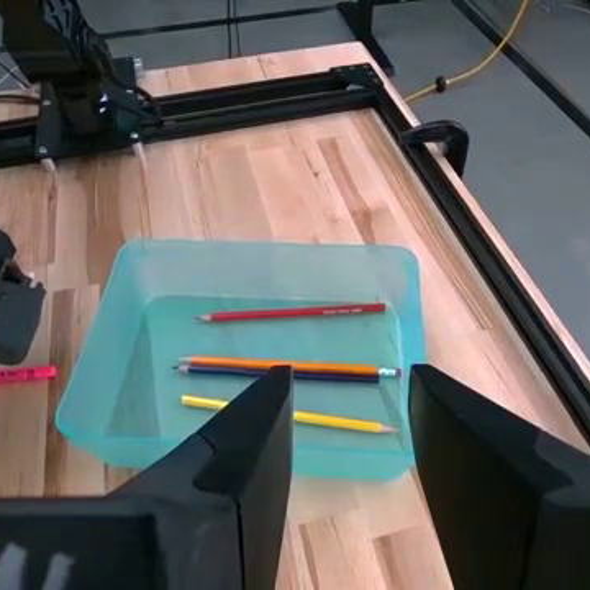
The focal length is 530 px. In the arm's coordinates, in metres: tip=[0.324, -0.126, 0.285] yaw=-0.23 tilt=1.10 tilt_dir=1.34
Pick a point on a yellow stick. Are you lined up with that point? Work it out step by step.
Yellow stick: at (341, 423)
Spot straight below the gripper: below the picture
Offset right in the picture ≈ 0.014 m
Offset up in the picture ≈ 0.150 m
Picture right, in the arm's axes = (cos(yaw), sin(yaw)) = (cos(-0.23), sin(-0.23)) = (0.974, -0.228)
Picture up, in the arm's axes = (-sin(yaw), cos(yaw)) = (0.228, 0.974)
Move = offset right × picture right + offset up × picture up = 0.014 × (0.974, -0.228) + 0.150 × (0.228, 0.974) = (0.048, 0.143) m
Goal = tip + move = (0.324, -0.126) + (0.048, 0.143) = (0.372, 0.017) m
Distance to move = √(0.048² + 0.143²) = 0.151 m
Lined up (within 0.02 m)? 0.151 ≥ 0.02, so no
